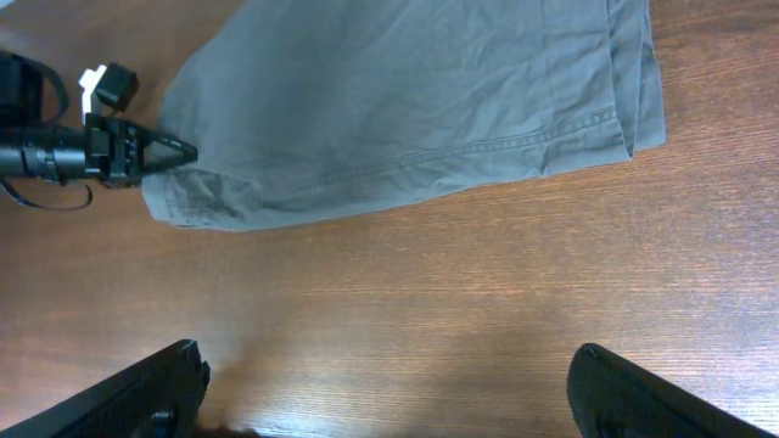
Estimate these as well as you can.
Along the approach direction, how far must the gripper still advance to reach the grey fabric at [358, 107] in inches?
~13.7 inches
How far to the left or right of where the gripper is pointing is the grey fabric in inches?
left: 1.2 inches
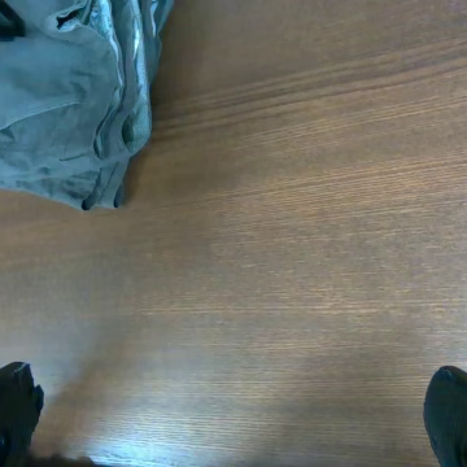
Along the approach direction, how far must the gripper still advance to reach the grey fabric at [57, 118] in inches?
~14.7 inches
How far to the left or right of where the gripper is pointing is the grey fabric in inches?
left: 7.2 inches
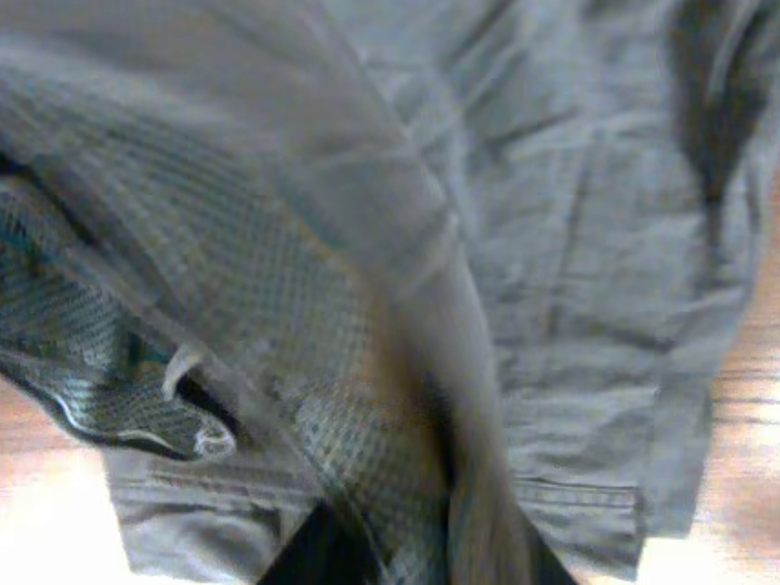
Along the approach direction, how far must the gripper still advance to reach the grey fabric at [556, 144] in inches?
~7.0 inches
How far to the left or right of where the gripper is pointing is the grey fabric at [556, 144] in inches?
right: 2.2 inches
